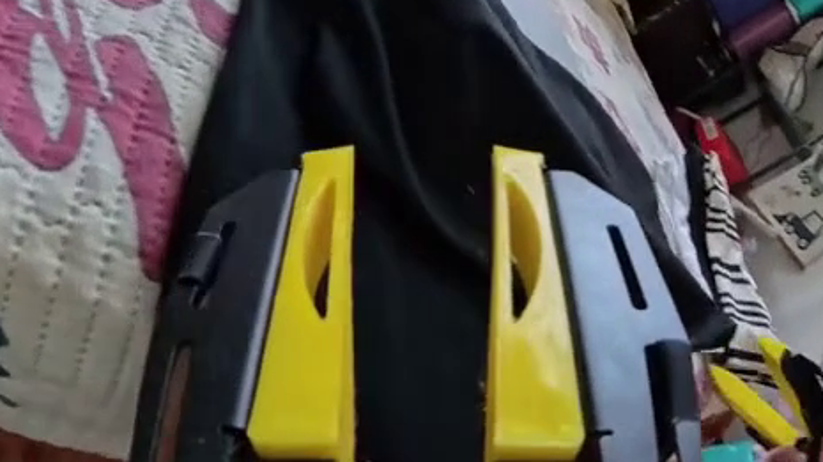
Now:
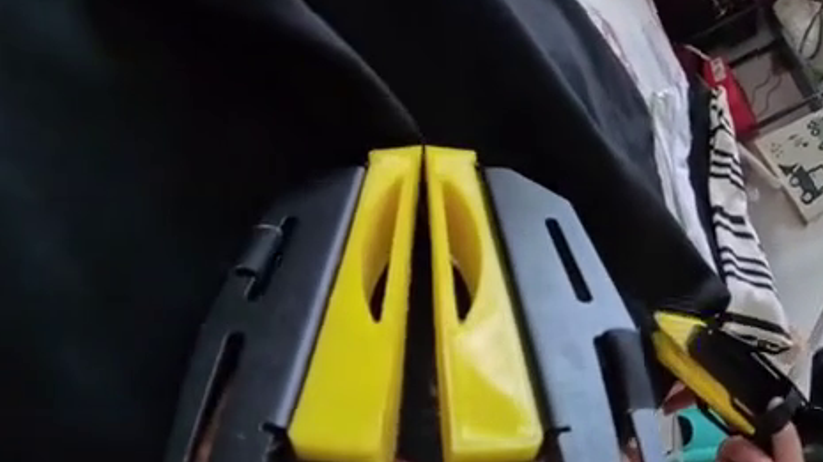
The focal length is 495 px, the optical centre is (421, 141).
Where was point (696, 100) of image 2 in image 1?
[691, 164]
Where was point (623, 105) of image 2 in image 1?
[633, 175]
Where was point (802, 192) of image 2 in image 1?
[798, 238]
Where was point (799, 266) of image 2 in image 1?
[798, 308]
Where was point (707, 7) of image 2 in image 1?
[695, 70]
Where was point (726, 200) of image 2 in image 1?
[723, 252]
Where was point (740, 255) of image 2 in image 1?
[739, 299]
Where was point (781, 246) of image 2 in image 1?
[779, 291]
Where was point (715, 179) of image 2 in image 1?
[712, 234]
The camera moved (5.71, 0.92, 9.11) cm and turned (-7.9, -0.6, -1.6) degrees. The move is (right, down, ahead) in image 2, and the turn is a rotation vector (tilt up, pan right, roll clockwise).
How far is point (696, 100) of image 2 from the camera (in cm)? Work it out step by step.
Match in image 1: (691, 164)
Lens distortion: too large to triangulate
Depth by eye ≈ 72.6 cm
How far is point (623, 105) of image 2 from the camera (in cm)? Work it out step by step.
Match in image 1: (633, 175)
Lens distortion: too large to triangulate
Depth by eye ≈ 48.2 cm
